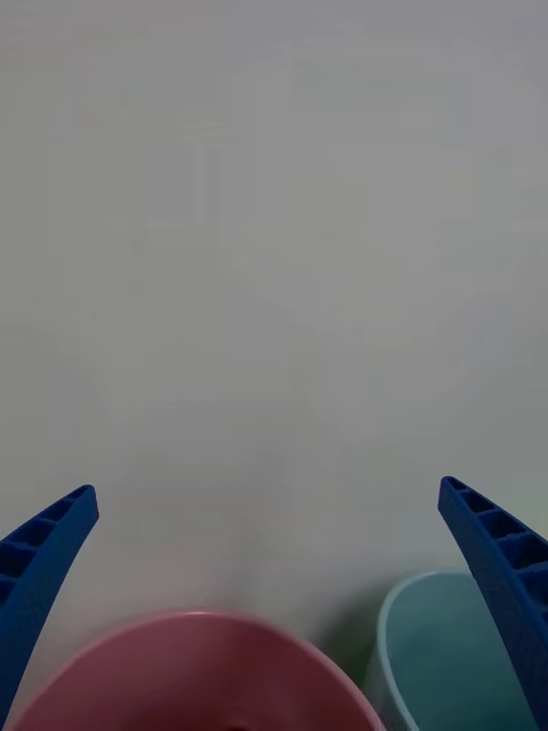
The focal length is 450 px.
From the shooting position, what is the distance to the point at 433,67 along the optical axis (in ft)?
0.732

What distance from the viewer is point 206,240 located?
20.8cm

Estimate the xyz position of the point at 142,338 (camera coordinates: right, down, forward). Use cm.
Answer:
(-6.0, -1.4, 20.8)

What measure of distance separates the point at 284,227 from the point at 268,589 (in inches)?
8.34

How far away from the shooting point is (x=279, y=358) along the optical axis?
0.228 meters

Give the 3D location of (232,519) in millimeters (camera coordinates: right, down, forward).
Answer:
(-22, 83, 247)

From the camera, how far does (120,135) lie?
191mm

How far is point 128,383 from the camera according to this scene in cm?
21.0

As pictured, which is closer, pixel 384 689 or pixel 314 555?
pixel 384 689

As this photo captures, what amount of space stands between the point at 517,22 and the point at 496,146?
62mm

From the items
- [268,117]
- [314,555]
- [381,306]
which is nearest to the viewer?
[268,117]

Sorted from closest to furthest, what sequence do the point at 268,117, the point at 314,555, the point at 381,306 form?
the point at 268,117 < the point at 381,306 < the point at 314,555

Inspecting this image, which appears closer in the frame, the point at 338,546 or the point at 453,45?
the point at 453,45

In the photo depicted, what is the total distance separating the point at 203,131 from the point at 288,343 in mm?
105

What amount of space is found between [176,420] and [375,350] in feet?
0.366

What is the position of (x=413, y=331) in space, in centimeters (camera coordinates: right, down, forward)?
(7.9, -2.0, 24.9)

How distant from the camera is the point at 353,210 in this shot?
8.87 inches

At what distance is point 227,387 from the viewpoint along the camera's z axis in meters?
0.223

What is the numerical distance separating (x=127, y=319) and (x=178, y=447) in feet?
0.219

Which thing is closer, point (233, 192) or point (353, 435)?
point (233, 192)

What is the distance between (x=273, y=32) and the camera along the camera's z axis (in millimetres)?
200

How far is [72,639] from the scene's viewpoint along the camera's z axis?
0.777 ft

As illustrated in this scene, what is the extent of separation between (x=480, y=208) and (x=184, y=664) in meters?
0.296
